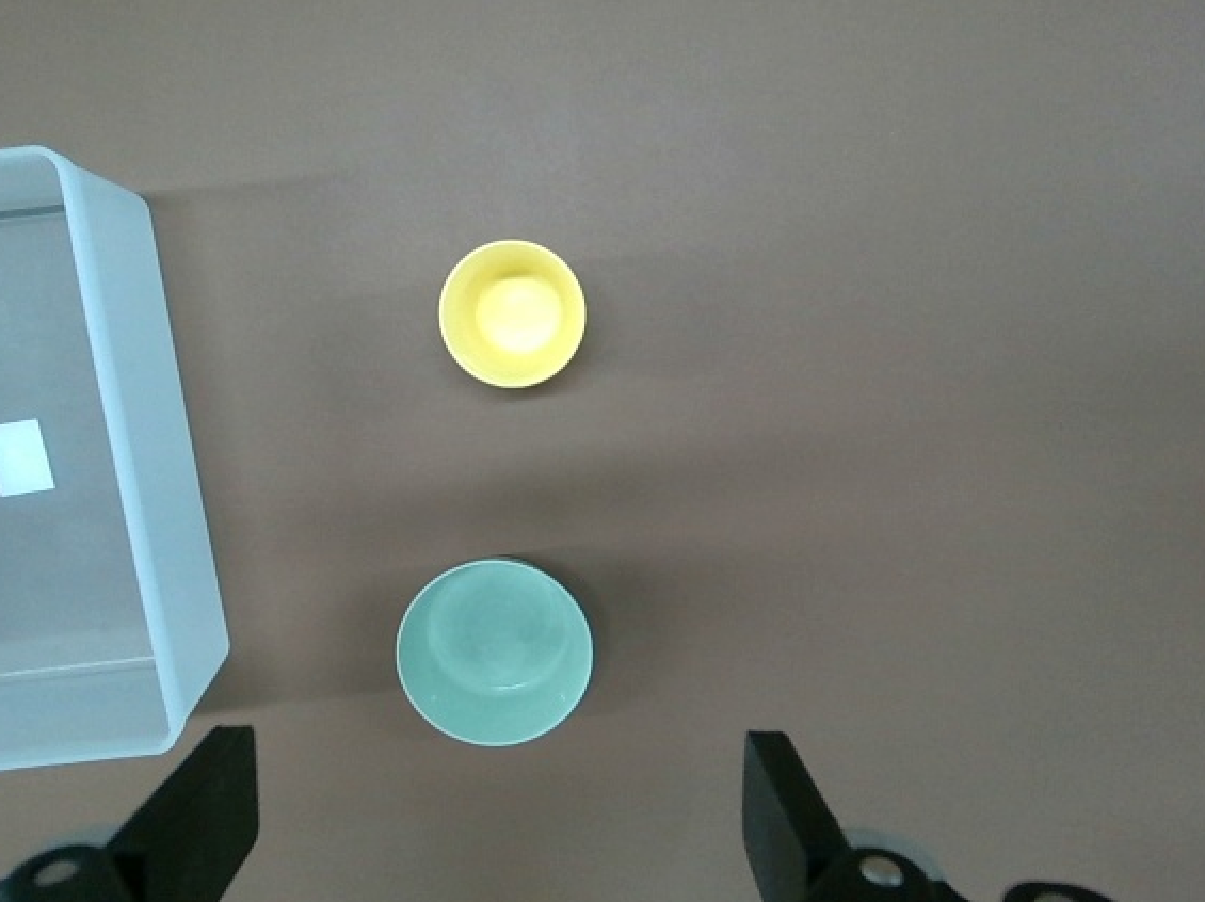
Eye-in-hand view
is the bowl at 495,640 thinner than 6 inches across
Yes.
